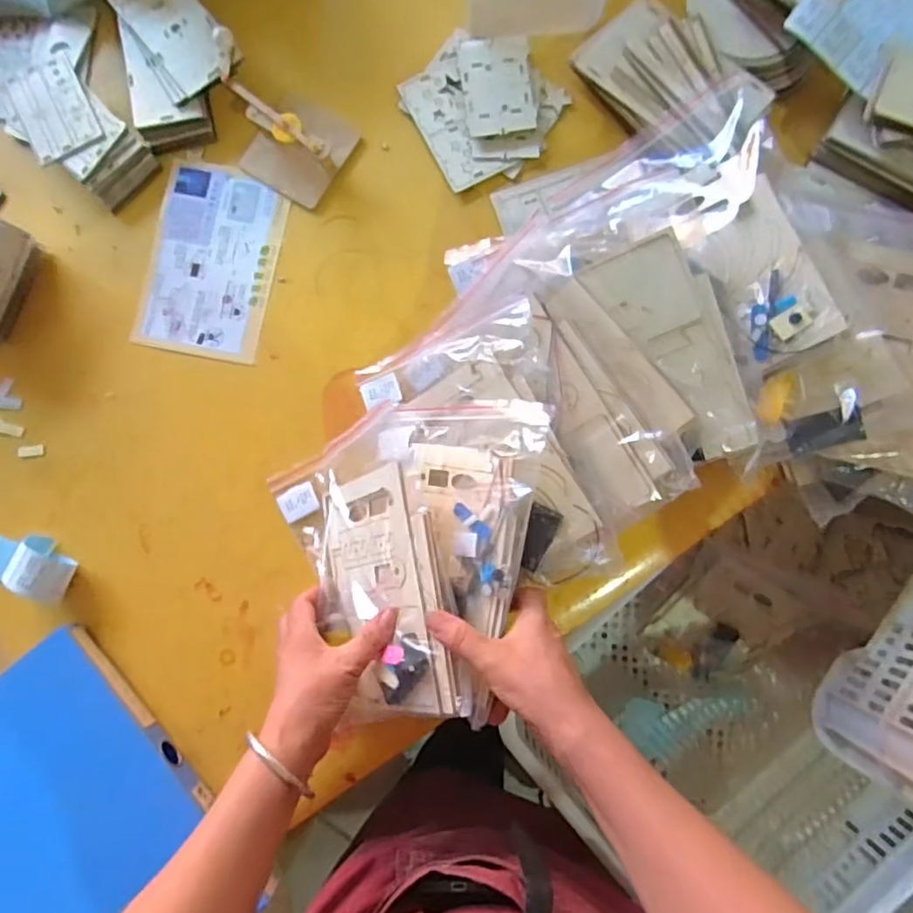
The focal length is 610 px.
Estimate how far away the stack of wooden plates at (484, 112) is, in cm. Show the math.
Edges: (451, 189), (569, 94)
Physical size ≈ 15.8 cm
Apparent size = √((569 − 451)² + (189 − 94)²) = 151 px
Depth = focal length × physical size ÷ apparent size = 610 × 15.8 ÷ 151 = 63.8 cm
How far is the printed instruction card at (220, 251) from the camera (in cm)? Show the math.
Edges: (234, 169), (192, 354)
Physical size ≈ 20.2 cm
Apparent size = √((234 − 192)² + (354 − 169)²) = 190 px
Depth = focal length × physical size ÷ apparent size = 610 × 20.2 ÷ 190 = 64.9 cm
